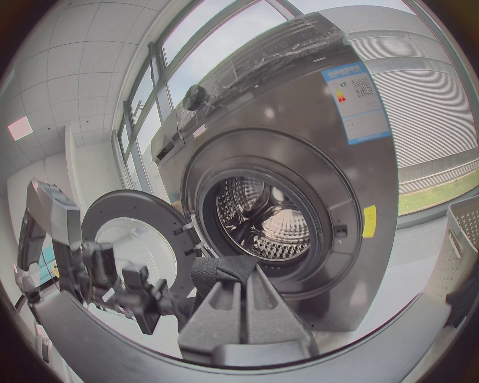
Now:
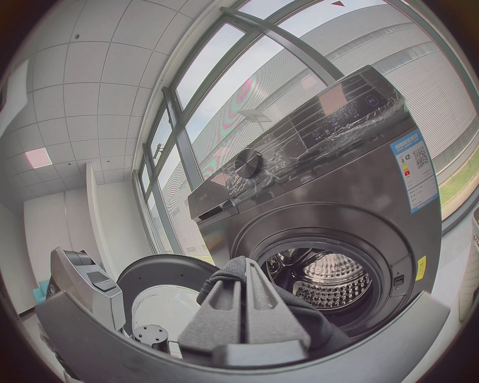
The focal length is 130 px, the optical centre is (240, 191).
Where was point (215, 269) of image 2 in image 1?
[166, 205]
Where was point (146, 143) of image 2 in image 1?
[127, 100]
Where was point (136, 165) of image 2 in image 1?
[116, 125]
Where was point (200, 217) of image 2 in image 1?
[158, 156]
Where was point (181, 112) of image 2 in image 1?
[165, 67]
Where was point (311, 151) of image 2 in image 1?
[240, 79]
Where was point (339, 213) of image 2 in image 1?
[266, 139]
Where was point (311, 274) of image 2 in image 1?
[268, 229]
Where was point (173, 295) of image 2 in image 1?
[127, 229]
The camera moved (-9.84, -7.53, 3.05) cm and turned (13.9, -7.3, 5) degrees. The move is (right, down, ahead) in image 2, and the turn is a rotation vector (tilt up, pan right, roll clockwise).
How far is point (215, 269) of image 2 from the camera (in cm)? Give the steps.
Match in image 1: (166, 205)
Lens distortion: too large to triangulate
Depth: about 33.1 cm
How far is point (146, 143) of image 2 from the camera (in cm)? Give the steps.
Match in image 1: (127, 100)
Lens distortion: too large to triangulate
Depth: about 258.2 cm
